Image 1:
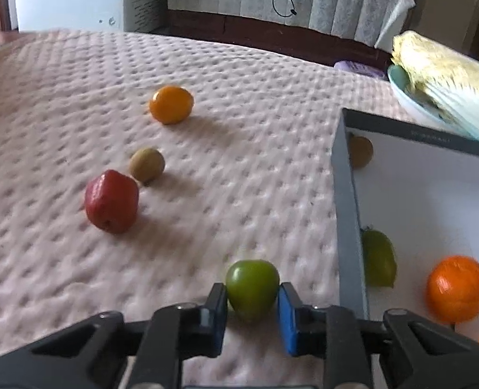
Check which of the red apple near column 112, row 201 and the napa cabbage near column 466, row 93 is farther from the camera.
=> the napa cabbage
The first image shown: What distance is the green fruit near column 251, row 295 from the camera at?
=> roughly 14.2 cm
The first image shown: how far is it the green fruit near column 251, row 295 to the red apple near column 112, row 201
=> roughly 9.8 cm
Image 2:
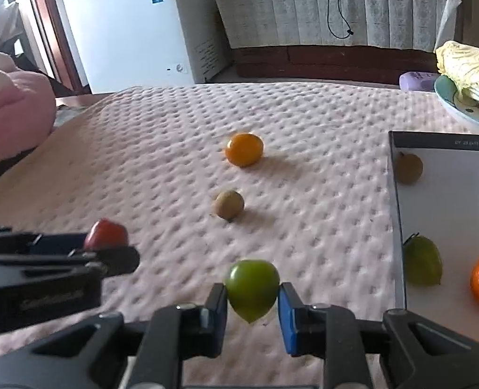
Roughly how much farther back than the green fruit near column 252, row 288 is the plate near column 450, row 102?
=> roughly 19.3 cm
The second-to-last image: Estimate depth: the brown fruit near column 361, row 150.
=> roughly 26.0 cm
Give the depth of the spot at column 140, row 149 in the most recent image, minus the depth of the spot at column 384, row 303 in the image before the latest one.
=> 24.4 cm
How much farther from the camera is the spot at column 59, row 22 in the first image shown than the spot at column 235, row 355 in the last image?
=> 140.7 cm
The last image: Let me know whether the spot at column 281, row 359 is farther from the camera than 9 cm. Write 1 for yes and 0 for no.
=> 1
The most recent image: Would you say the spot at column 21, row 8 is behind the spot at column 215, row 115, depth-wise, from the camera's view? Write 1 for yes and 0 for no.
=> 1
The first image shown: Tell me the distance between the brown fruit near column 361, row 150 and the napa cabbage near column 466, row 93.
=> roughly 17.7 cm
